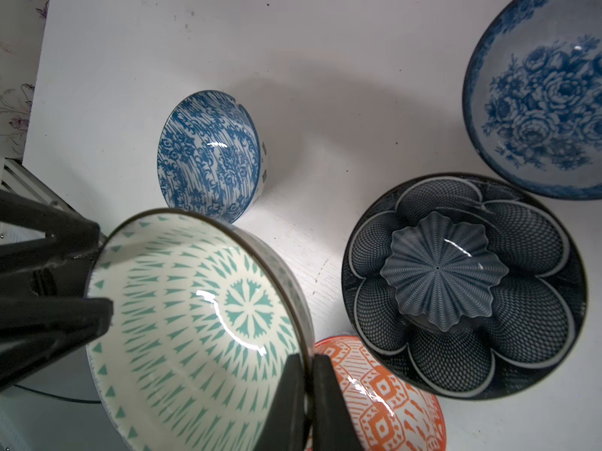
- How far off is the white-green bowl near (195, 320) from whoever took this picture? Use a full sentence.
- The distance between the lens and the white-green bowl near (195, 320) is 15.0 cm.
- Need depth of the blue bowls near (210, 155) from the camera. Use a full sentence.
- The blue bowls near (210, 155) lie at roughly 27.8 cm from the camera.
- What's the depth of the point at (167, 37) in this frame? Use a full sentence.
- The point at (167, 37) lies at roughly 31.0 cm from the camera.
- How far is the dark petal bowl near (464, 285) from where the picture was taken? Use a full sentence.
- The camera's distance to the dark petal bowl near (464, 285) comes out to 16.7 cm.
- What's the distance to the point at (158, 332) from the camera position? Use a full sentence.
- The point at (158, 332) lies at roughly 14.1 cm from the camera.
